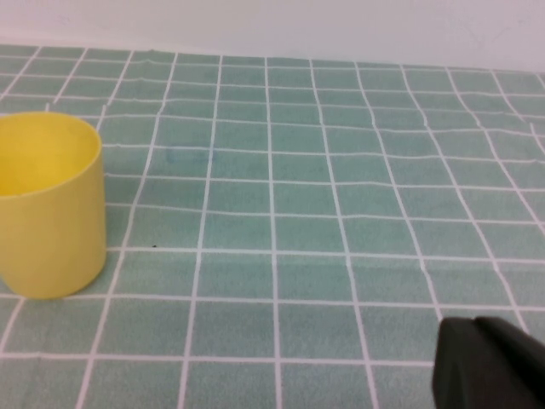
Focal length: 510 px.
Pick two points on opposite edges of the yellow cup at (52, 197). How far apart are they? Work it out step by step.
Actual size ~ 10.4 cm
Edges: (52, 113), (52, 297)
Size in the image = 297 - 113 = 184 px
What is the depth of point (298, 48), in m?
0.58
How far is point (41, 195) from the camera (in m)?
0.24
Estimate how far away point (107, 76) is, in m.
0.52
